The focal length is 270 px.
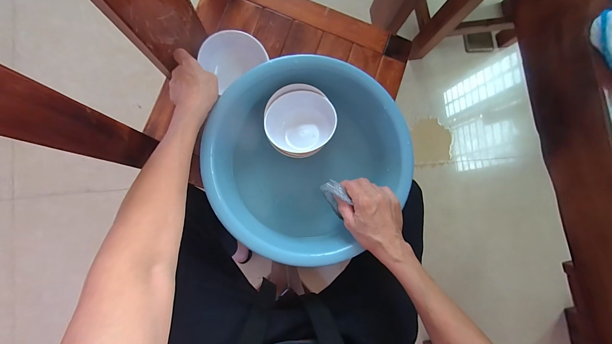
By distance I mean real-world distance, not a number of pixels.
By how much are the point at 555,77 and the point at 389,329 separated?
0.397 meters

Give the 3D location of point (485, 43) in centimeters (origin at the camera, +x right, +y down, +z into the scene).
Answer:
(67.3, -48.0, 102.3)

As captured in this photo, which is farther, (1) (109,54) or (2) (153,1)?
(1) (109,54)

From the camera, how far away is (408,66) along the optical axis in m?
1.046

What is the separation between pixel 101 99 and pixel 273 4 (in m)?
0.755

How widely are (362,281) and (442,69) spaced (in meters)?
1.058

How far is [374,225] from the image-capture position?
1.244 ft

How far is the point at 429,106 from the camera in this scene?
1.031 m

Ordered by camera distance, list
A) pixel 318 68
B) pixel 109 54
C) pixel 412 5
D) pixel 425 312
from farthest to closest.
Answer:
1. pixel 109 54
2. pixel 412 5
3. pixel 318 68
4. pixel 425 312

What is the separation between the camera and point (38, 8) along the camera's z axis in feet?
3.064

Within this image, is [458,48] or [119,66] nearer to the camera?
[119,66]

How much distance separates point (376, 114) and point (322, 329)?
1.108 ft

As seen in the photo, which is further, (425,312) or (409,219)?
(409,219)

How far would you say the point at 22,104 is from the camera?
0.807ft

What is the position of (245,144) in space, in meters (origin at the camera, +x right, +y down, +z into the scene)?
(-0.105, -0.048, 0.478)

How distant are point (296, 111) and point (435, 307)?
1.158 feet

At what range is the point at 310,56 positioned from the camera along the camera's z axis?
43.3 cm

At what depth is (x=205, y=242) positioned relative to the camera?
0.479 m

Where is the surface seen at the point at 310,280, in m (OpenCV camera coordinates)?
(0.014, 0.315, 0.792)

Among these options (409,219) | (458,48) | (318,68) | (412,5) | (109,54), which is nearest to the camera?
(318,68)

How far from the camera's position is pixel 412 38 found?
1023 mm

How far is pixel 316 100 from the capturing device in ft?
1.560

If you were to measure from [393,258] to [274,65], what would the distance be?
337 millimetres
